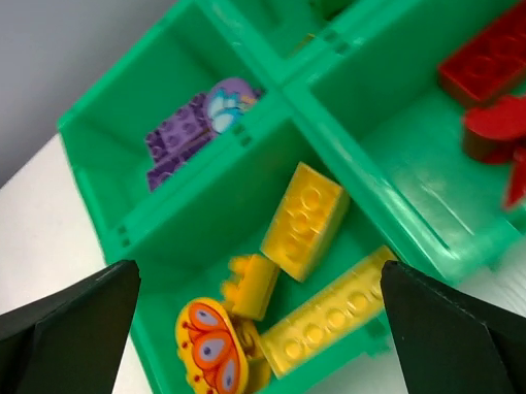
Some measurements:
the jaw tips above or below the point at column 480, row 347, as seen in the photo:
Above.
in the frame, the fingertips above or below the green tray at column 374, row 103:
Below.
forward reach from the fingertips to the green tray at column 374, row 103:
11 centimeters.
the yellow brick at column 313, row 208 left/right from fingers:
3 centimeters to the right.
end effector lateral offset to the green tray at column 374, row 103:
7 centimeters to the right.
